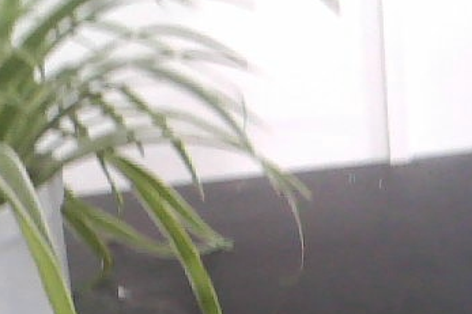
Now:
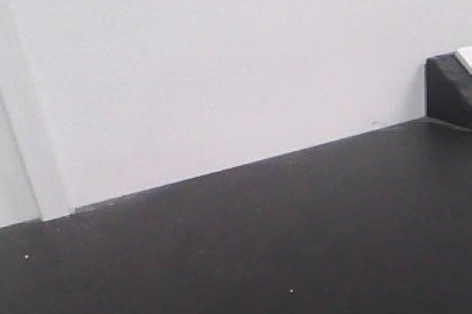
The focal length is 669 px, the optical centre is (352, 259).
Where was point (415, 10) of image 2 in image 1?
out of view
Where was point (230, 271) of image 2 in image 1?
out of view
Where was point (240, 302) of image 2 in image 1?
out of view
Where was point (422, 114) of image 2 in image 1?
out of view
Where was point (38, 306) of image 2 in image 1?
[390, 216]
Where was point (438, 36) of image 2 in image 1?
out of view
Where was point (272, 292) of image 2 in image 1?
out of view
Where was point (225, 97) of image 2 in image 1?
out of view
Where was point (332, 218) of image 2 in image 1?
out of view
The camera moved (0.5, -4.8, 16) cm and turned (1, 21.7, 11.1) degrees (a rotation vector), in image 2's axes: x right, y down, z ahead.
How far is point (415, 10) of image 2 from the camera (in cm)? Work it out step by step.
Same point in image 1: out of view, so can't triangulate
Estimated depth ≈ 76.1 cm
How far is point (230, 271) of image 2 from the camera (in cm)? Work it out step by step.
Same point in image 1: out of view, so can't triangulate
Estimated depth ≈ 50.0 cm
